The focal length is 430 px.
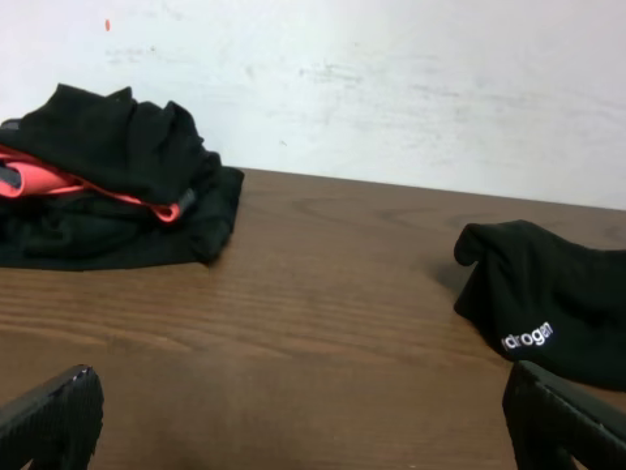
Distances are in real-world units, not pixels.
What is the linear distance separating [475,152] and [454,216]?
0.377ft

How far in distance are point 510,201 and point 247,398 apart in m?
0.536

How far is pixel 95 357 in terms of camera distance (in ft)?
0.967

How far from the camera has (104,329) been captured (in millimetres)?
317

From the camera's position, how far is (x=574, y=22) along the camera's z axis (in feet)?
1.800

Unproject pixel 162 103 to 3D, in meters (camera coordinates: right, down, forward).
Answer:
(-0.202, -0.175, 0.558)

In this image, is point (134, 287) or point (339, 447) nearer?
point (339, 447)

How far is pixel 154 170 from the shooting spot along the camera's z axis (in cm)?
36.0

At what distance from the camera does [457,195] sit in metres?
0.648

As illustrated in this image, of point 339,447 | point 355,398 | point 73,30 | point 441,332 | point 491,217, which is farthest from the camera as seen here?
point 491,217

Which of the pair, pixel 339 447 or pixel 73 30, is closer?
pixel 339 447

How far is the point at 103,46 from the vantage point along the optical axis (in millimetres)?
516

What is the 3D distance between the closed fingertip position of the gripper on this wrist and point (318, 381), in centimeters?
22.7

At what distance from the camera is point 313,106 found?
22.68 inches

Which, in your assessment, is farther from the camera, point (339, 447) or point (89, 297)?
point (89, 297)

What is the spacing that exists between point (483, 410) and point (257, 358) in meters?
0.170

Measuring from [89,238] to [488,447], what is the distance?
346 millimetres

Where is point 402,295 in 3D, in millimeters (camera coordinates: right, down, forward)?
(86, 59, 415)

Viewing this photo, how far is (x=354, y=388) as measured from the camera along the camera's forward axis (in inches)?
12.19

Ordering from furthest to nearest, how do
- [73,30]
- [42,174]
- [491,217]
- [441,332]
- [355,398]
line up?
[491,217] > [73,30] > [441,332] > [42,174] > [355,398]

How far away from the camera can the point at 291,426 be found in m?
0.275

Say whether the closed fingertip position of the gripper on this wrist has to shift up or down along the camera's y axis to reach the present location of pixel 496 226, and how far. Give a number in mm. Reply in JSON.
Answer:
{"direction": "up", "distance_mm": 41}

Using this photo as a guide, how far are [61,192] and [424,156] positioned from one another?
47.4 cm

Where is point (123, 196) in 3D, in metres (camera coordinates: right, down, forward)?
(-0.161, -0.032, 0.351)

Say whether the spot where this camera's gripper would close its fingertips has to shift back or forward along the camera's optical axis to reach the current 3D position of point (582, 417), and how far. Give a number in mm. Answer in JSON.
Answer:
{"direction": "back", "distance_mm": 22}

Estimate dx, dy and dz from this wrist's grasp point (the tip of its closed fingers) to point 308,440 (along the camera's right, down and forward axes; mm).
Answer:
(2, 97, 173)

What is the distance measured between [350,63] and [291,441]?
458mm
